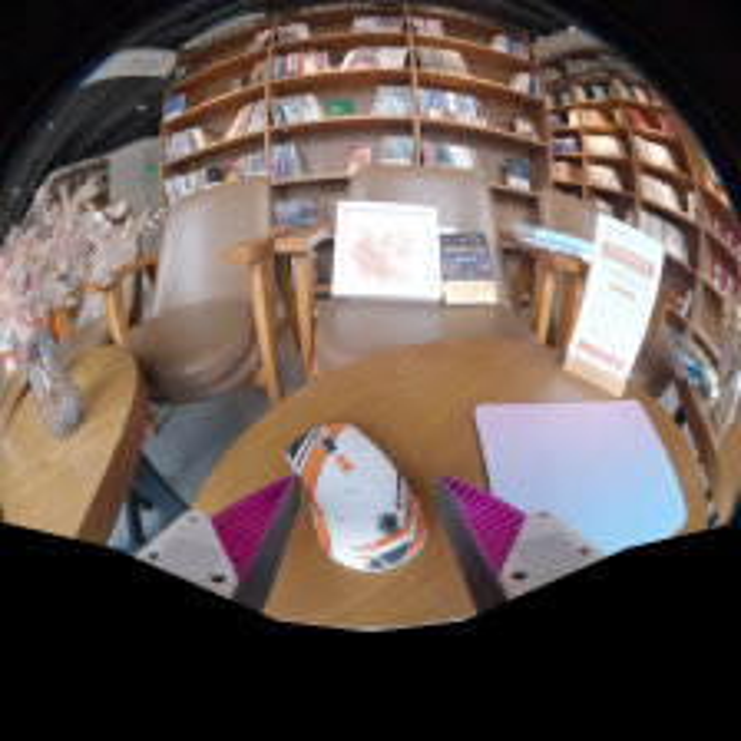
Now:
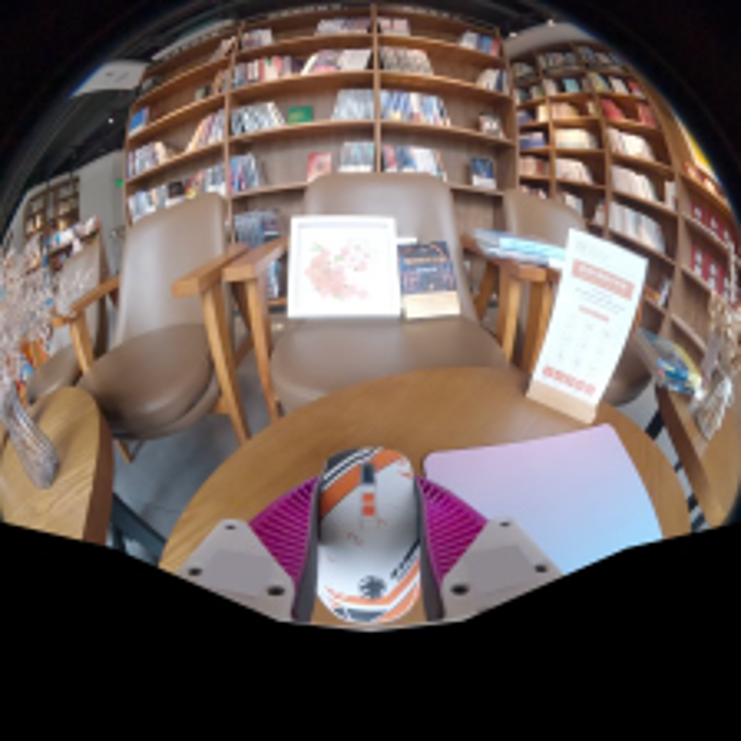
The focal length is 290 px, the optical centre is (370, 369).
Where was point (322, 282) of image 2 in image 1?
[366, 264]
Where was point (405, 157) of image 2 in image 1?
[443, 153]
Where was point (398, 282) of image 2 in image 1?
[439, 269]
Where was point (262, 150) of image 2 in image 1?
[303, 141]
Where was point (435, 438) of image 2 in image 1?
[481, 393]
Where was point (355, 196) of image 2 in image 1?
[399, 186]
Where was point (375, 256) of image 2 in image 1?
[418, 242]
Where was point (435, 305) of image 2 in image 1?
[473, 293]
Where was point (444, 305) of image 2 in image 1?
[483, 293]
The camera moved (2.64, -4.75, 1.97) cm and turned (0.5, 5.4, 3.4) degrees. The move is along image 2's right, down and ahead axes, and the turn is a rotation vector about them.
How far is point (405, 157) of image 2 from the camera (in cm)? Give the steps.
Same point in image 1: (443, 153)
Lens distortion: too large to triangulate
Estimated depth ≈ 126.8 cm
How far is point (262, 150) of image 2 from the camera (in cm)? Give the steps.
Same point in image 1: (303, 141)
Lens distortion: too large to triangulate
Estimated depth ≈ 132.7 cm
